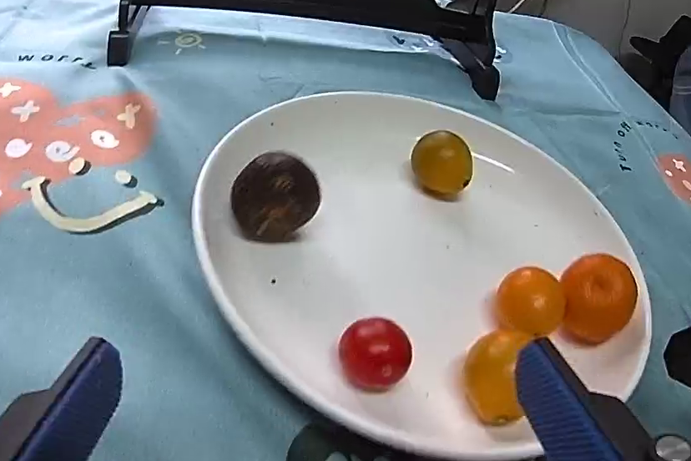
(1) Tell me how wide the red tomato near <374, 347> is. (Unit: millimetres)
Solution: 29 millimetres
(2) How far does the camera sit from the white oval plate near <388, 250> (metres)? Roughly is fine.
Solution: 0.28 metres
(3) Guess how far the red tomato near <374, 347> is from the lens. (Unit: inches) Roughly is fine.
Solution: 8 inches
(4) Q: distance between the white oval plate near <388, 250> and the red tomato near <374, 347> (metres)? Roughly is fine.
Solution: 0.09 metres
